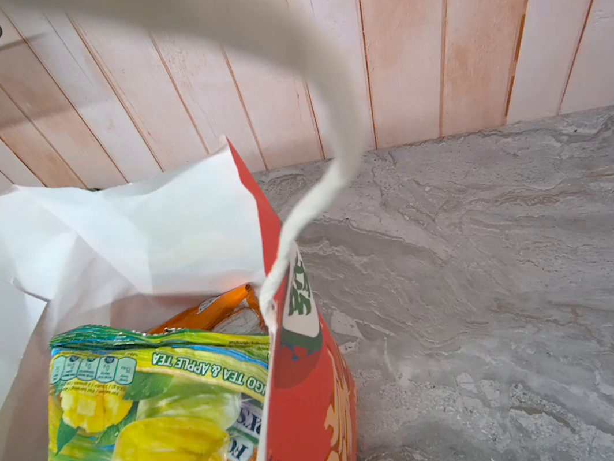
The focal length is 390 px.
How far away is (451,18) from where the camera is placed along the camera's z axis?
0.391 m

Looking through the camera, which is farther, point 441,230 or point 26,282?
point 441,230

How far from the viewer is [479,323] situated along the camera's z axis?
0.345 metres

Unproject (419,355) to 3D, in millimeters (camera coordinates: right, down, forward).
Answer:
(94, 103, 340)

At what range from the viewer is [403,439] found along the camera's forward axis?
30.4 cm

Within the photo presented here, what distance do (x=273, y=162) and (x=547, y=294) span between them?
32.9cm

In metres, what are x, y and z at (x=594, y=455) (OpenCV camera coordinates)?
(0.194, 0.145, 0.277)

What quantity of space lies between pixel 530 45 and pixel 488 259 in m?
0.195

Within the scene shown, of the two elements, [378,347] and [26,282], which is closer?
[26,282]

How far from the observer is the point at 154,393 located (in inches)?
6.23

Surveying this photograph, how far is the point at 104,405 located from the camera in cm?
15.2

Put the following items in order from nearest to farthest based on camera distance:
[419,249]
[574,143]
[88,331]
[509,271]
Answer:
[88,331], [509,271], [419,249], [574,143]

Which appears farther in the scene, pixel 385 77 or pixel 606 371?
pixel 385 77

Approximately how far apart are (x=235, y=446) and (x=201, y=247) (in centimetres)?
8.5

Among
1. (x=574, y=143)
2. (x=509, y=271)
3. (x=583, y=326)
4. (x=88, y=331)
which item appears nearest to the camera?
(x=88, y=331)

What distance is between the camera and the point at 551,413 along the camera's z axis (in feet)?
0.971

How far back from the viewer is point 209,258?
0.191 metres

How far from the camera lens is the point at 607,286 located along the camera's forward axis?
1.120ft

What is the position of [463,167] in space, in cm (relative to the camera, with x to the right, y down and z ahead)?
(16.4, -6.1, 44.8)

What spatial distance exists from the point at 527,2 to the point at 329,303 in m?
0.306

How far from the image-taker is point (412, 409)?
12.43 inches

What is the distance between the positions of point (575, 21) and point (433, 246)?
220mm

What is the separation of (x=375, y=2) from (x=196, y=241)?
30.6cm
